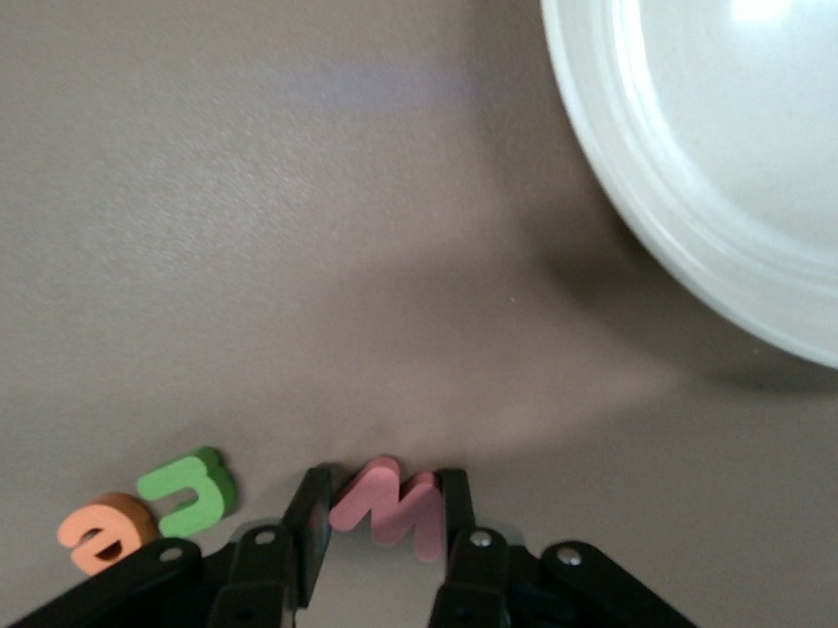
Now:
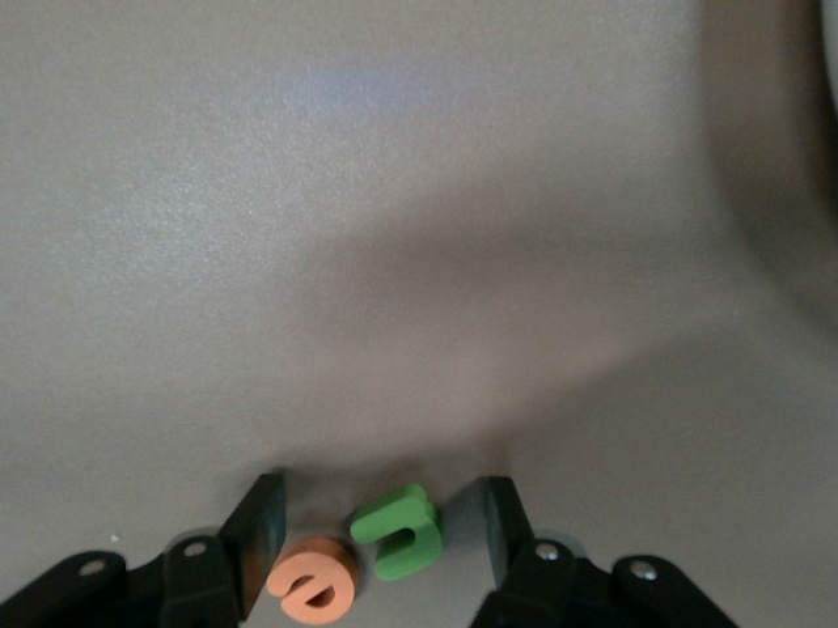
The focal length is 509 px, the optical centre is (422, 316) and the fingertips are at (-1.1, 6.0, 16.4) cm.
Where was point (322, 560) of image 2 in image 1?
[112, 514]
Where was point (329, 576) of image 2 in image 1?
[118, 530]
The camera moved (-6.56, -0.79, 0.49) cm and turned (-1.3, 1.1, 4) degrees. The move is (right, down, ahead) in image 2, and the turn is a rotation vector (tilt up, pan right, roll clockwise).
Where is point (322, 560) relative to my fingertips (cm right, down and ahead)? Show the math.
In image 1: (112, 514)
Lens distortion: small
Without the rotation = (112, 514) rotated by (1.3, -1.1, -4) degrees = (116, 524)
Shift in x = 116 - 322 = -206 px
Pixels from centre = 116 - 422 = -306 px
Depth = (focal length * move right - pixels from centre * move ahead) / shift = (509 * (-6.56) - (-306) * 0.49) / (-206) = (-3339.04 - (-149.94)) / (-206) = -3189.1 / (-206) = 15.5 cm
Right of the camera = (x - centre x) * depth / focal length = (322 - 422) * 15.5 / 509 = -3.0 cm
Down from the camera = (y - centre y) * depth / focal length = (560 - 316) * 15.5 / 509 = 7.4 cm
From the fingertips = (right, down, depth) - fingertips = (-3.0, 7.4, 15.5) - (-1.1, 6.0, 16.4) = (-1.9, 1.4, -0.9) cm
If I closed now, would that point be between the fingertips? maybe
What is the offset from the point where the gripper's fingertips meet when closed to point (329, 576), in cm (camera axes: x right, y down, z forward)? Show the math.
In image 1: (118, 530)
Lens distortion: small
Without the rotation = (118, 530) rotated by (1.3, -1.1, -4) degrees = (123, 540)
Shift in x = 123 - 329 = -206 px
Pixels from centre = 123 - 422 = -299 px
Depth = (focal length * move right - pixels from centre * move ahead) / shift = (509 * (-6.56) - (-299) * 0.49) / (-206) = (-3339.04 - (-146.51)) / (-206) = -3192.53 / (-206) = 15.5 cm
Right of the camera = (x - centre x) * depth / focal length = (329 - 422) * 15.5 / 509 = -2.8 cm
Down from the camera = (y - centre y) * depth / focal length = (576 - 316) * 15.5 / 509 = 7.9 cm
From the fingertips = (right, down, depth) - fingertips = (-2.8, 7.9, 15.5) - (-1.1, 6.0, 16.4) = (-1.7, 1.9, -0.9) cm
If I closed now, would that point be between the fingertips? no
